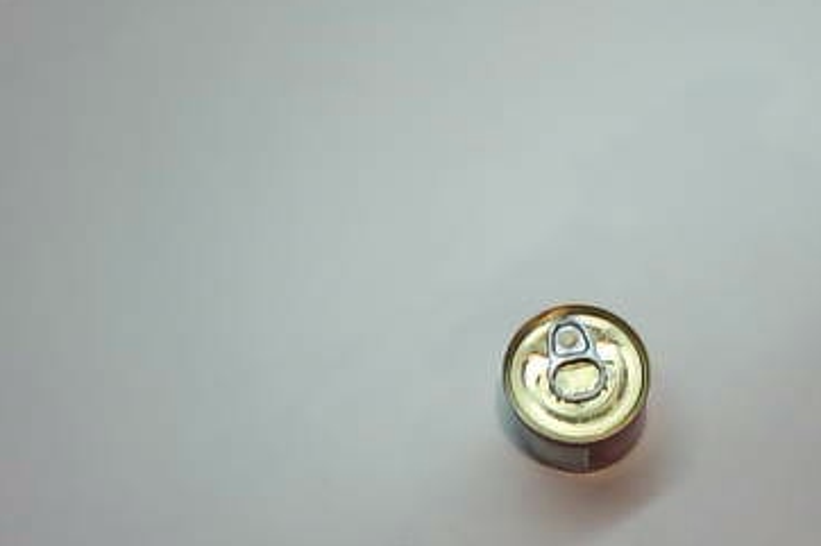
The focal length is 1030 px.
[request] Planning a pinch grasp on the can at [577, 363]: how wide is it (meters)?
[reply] 0.048 m
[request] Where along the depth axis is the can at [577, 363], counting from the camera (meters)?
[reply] 0.346 m
